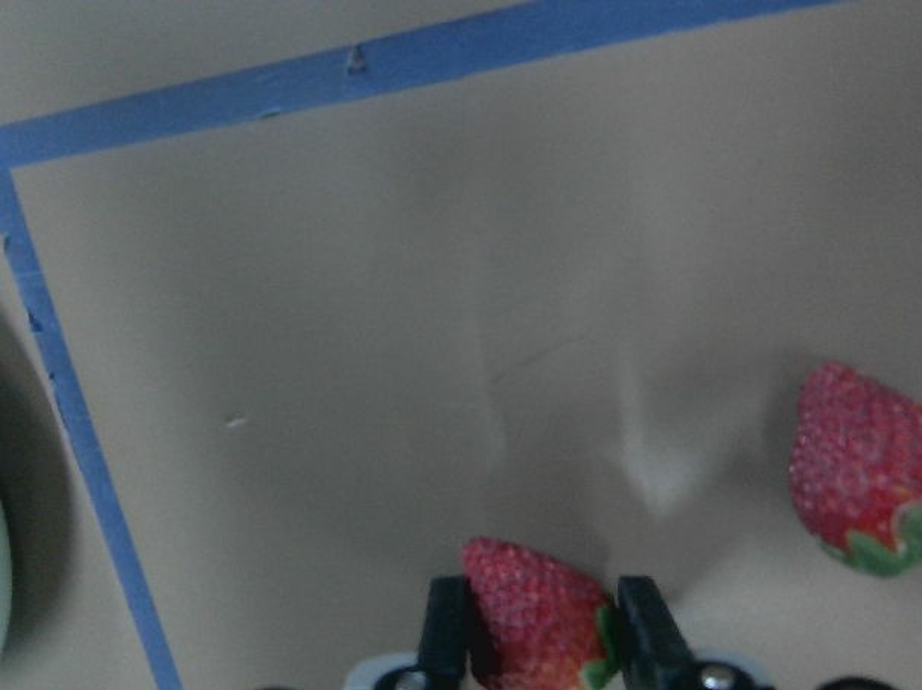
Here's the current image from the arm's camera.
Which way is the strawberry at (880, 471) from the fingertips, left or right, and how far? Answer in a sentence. That's 4.9 centimetres right.
